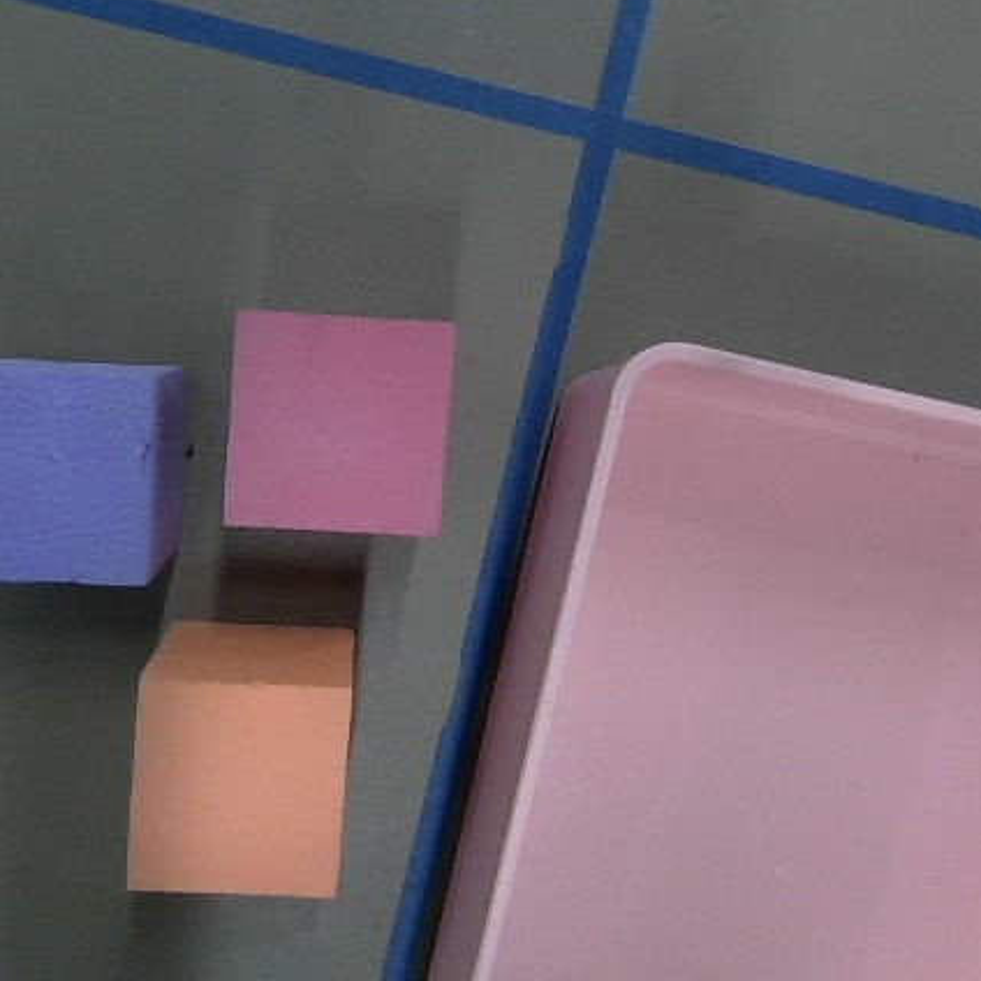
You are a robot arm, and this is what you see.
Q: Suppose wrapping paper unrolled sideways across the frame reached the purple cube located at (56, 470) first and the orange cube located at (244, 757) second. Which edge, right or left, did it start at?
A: Left.
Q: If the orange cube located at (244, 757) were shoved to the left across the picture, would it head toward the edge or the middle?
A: The edge.
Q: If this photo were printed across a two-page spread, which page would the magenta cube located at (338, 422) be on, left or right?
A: Left.
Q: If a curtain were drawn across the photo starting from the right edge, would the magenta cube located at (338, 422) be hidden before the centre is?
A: No.
